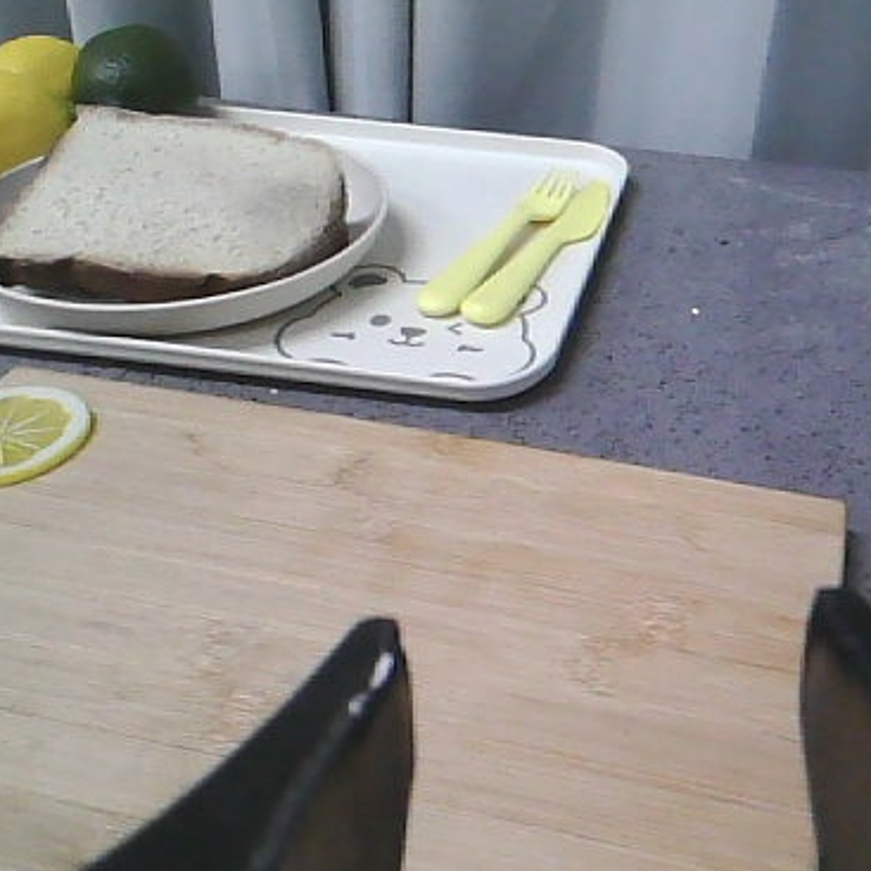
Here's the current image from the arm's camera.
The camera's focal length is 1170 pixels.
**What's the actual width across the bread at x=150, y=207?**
About 5.5 inches across.

